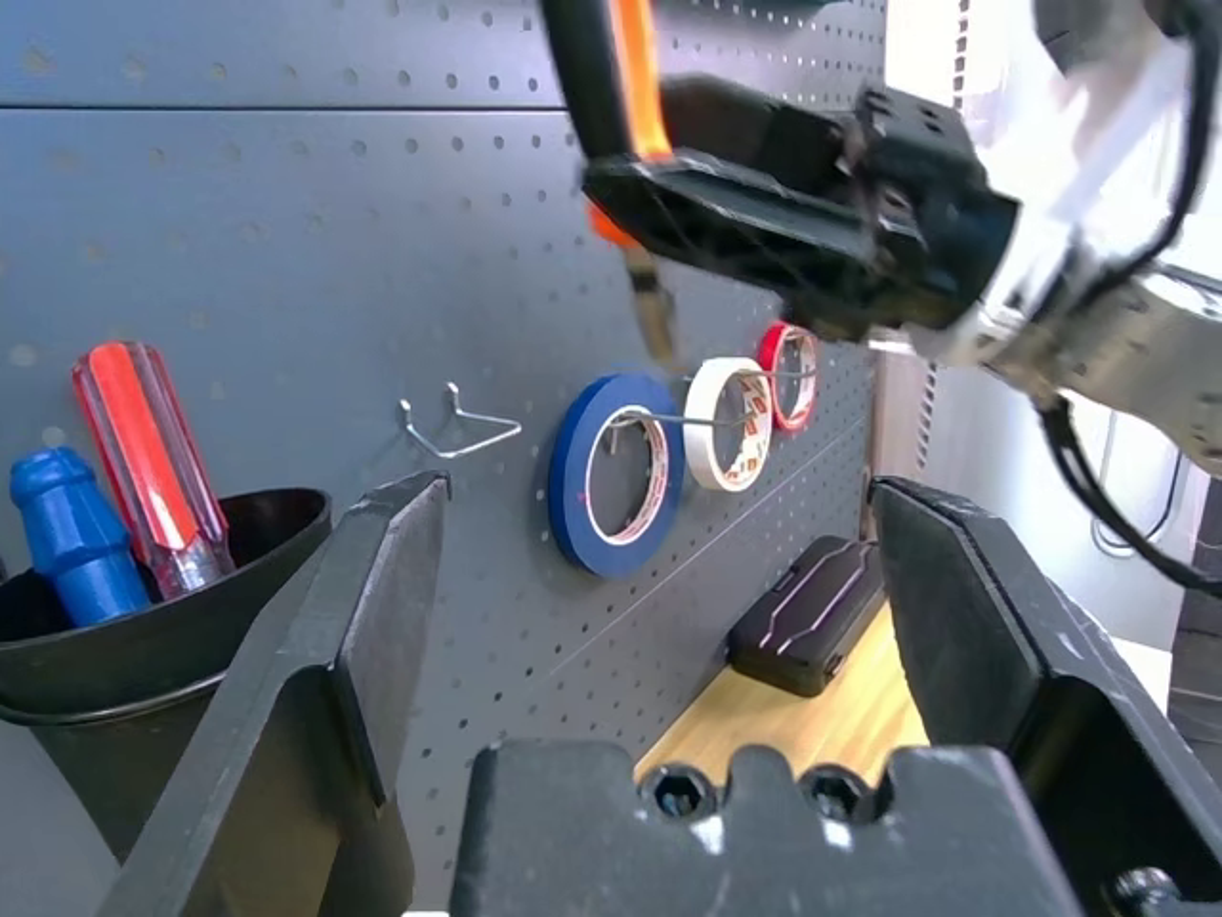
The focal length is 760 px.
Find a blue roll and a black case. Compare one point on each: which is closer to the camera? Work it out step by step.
Blue roll: pixel (617, 476), depth ≈ 43.8 cm
Black case: pixel (814, 614), depth ≈ 61.4 cm
Depths: 43.8 < 61.4
Closer to the camera: blue roll
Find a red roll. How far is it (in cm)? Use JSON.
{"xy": [785, 375], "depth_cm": 59.8}
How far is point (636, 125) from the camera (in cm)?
19.8
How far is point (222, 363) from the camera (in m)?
0.253
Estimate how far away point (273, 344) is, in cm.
26.6
